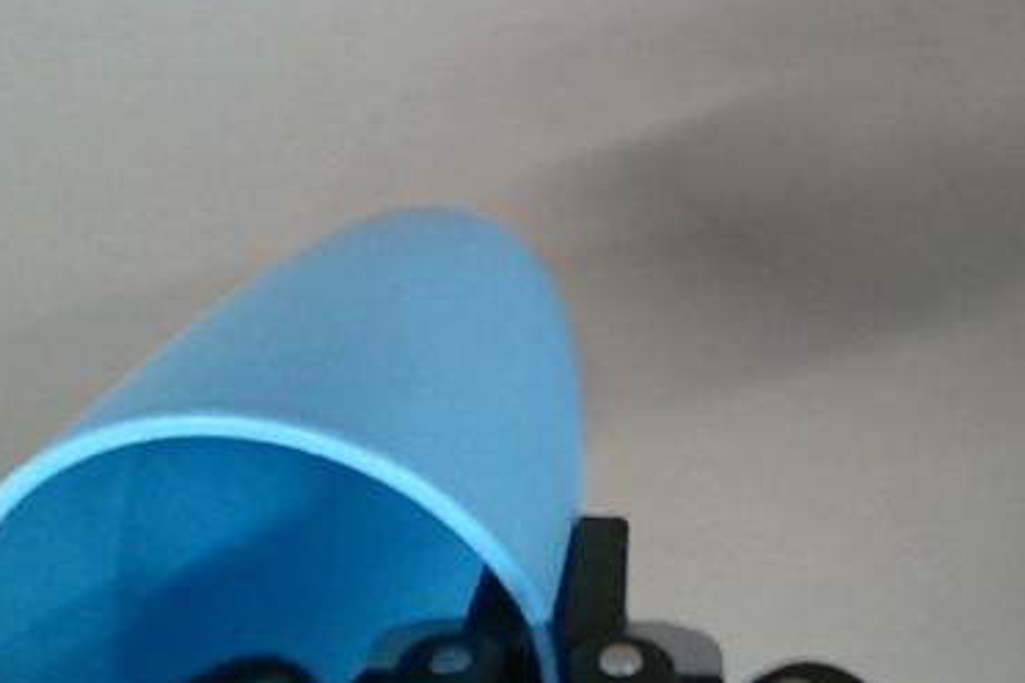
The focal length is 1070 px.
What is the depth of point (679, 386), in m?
0.39
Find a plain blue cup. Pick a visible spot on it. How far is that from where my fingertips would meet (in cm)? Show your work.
Where the fingertips would meet: pixel (567, 582), depth ≈ 16.4 cm
Plain blue cup: pixel (304, 486), depth ≈ 19.8 cm
Ahead = object depth − fingertip depth = 19.8 − 16.4 = 3.4 cm
Right of the fingertips ≈ -5.1 cm
Down from the fingertips ≈ -0.5 cm
Total distance = √(ahead² + right² + down²) = √(3.4² + (-5.1)² + (-0.5)²) = 6.1 cm
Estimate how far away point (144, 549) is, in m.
0.16
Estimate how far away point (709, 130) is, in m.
0.36
